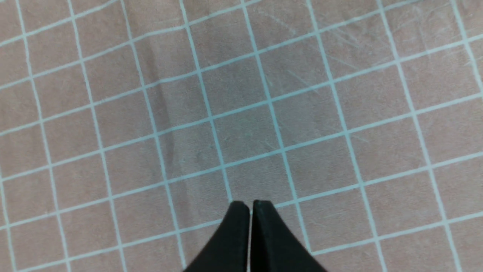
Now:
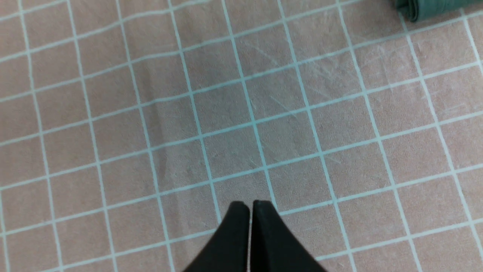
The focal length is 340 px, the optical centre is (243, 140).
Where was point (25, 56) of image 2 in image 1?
[21, 40]
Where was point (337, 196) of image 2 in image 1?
[364, 179]
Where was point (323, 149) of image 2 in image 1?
[348, 127]
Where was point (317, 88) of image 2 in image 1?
[340, 59]
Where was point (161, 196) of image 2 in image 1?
[169, 184]
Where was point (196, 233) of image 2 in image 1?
[207, 222]
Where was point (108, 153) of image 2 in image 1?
[112, 140]
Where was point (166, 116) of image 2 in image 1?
[172, 97]
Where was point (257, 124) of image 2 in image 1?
[273, 103]
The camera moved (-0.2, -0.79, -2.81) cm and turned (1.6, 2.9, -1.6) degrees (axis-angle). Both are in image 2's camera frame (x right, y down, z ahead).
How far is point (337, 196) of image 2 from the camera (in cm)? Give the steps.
Same point in image 1: (364, 179)
Lens distortion: small
With the camera's turn undone = (364, 179) rotated by (-1.6, -2.9, 1.6) degrees = (344, 191)
Parallax in x = 344 - 337 = 7 px, too small to triangulate
Depth by eye ~ 27.5 cm
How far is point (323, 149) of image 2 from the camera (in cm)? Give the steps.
Same point in image 1: (348, 127)
Lens distortion: small
With the camera's turn undone = (348, 127) rotated by (-1.6, -2.9, 1.6) degrees = (330, 139)
Parallax in y = 139 - 149 = -10 px
Pixels from centre = 139 - 140 = -1 px
Depth = (focal length * move down - pixels from centre * move ahead) / parallax = (340 * (-0.79) - (-1) * (-2.81)) / (-10) = (-268.6 - 2.81) / (-10) = -271.41 / (-10) = 27.1 cm
